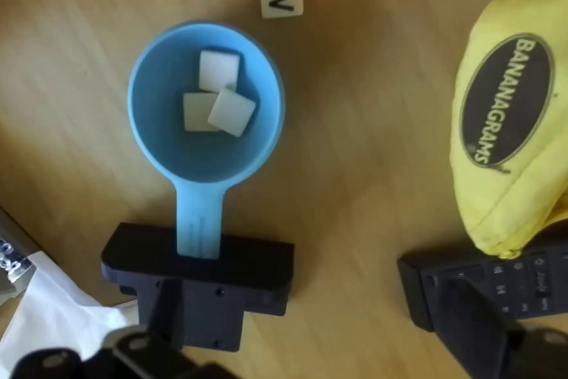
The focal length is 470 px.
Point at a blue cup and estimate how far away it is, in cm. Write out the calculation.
Location: (205, 160)
Edges: (149, 159), (284, 109)
Size in pixels = √((284 - 149)² + (159 - 109)²) = 144 px
Physical size ≈ 6.4 cm
Distance from the camera = focal length · physical size / size in pixels = 470 · 6.4 / 144 = 20.9 cm
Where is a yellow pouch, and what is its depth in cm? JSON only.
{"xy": [545, 96], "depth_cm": 18.5}
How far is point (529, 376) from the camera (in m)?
0.094
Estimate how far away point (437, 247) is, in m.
0.255
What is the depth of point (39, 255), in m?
0.270
